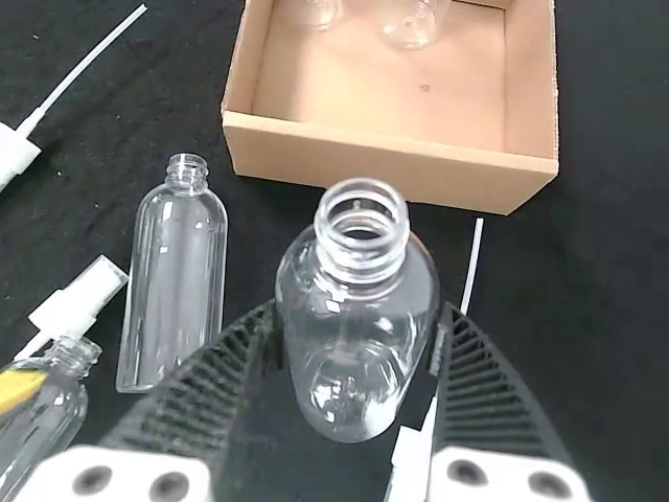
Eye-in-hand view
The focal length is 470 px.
What's the distance from my viewpoint to point (42,20)?

~10.6 inches.

What's the distance from my viewpoint to the uncapped bottle seen at (358,315)?

~4.6 inches.

point (601,145) further from lens than point (321,374)
(Y/N)

Y.

What is the distance between the camera and point (396,87)?

~10.5 inches.

Looking at this photo, is point (386,29) or point (175,289) farther from where the picture was taken?

Point (386,29).

Point (321,374) is how far from the uncapped bottle seen at (358,315)?

~1.0 inches.

does point (516,71) sit further than 20 inches away from the lens
(Y/N)

N.

